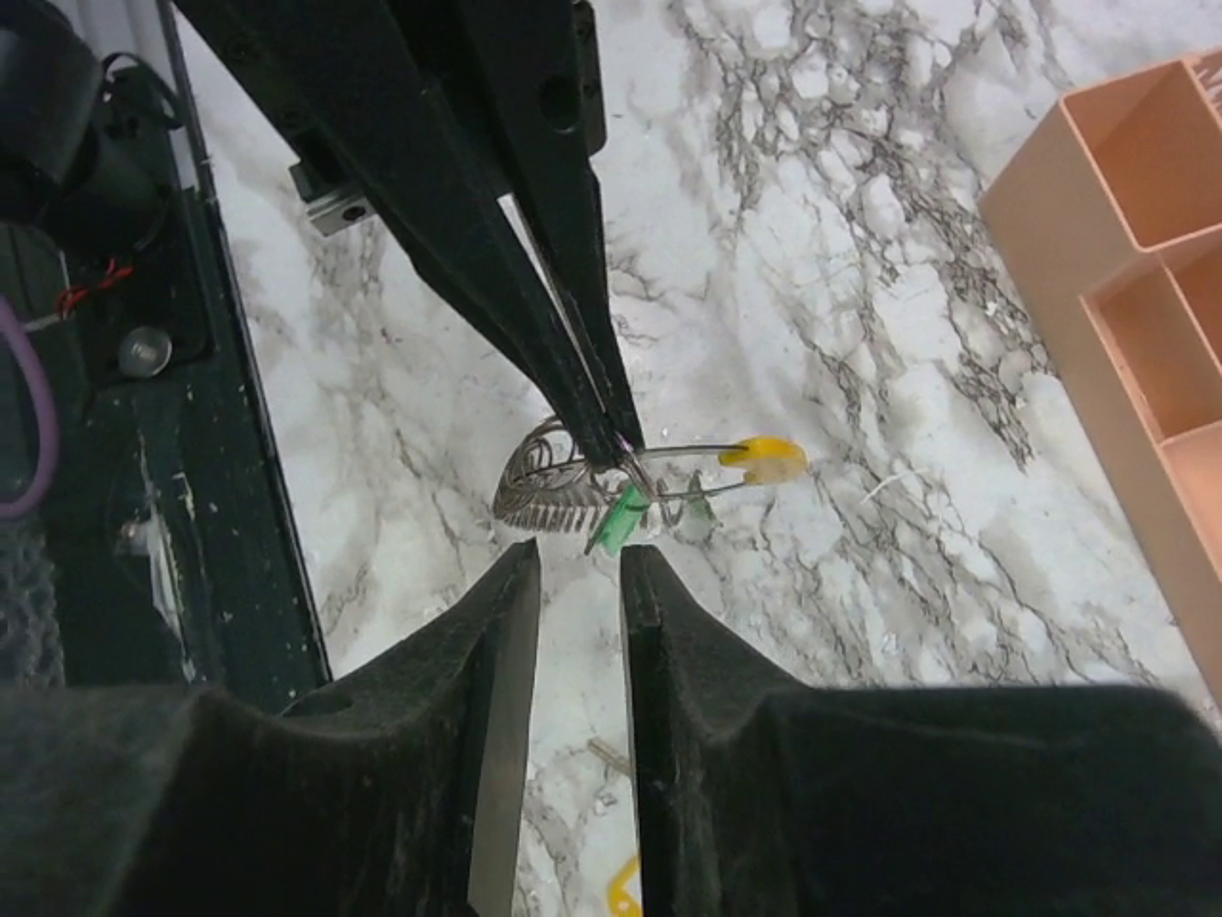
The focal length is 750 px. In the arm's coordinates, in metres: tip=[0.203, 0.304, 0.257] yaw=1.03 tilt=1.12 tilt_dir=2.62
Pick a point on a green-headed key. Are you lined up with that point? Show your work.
Green-headed key: pixel (621, 516)
Spot straight below the gripper: (610, 610)
Error right in the image ≈ 0.007 m
Error up in the image ≈ 0.015 m
Image right, in the arm's axes = (cos(yaw), sin(yaw)) = (cos(1.03), sin(1.03)) = (0.515, 0.857)
Image up, in the arm's axes = (-sin(yaw), cos(yaw)) = (-0.857, 0.515)
Move = error right × image right + error up × image up = 0.007 × (0.515, 0.857) + 0.015 × (-0.857, 0.515) = (-0.009, 0.014) m
Goal = tip + move = (0.203, 0.304) + (-0.009, 0.014) = (0.194, 0.318) m
Length of the move = √((-0.009)² + 0.014²) = 0.017 m
Lined up (within 0.02 m)? 0.017 < 0.02, so yes
